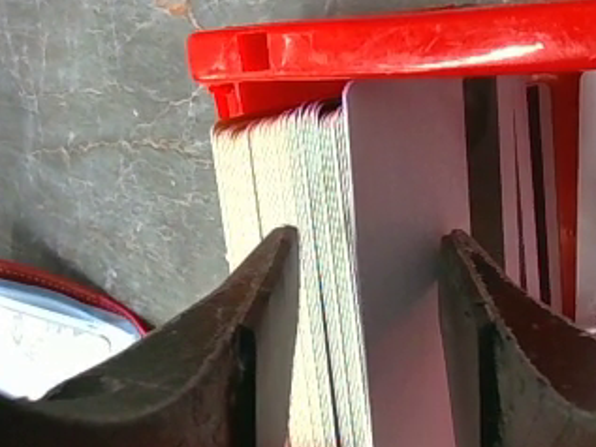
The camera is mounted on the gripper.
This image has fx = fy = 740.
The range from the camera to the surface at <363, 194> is 13 centimeters.
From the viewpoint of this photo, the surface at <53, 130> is 30 centimeters away.
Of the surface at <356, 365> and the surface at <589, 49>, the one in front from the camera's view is the surface at <589, 49>.
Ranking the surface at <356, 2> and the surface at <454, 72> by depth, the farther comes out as the surface at <356, 2>.
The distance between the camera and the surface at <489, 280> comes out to 11 centimeters.
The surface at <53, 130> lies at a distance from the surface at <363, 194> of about 20 centimeters.
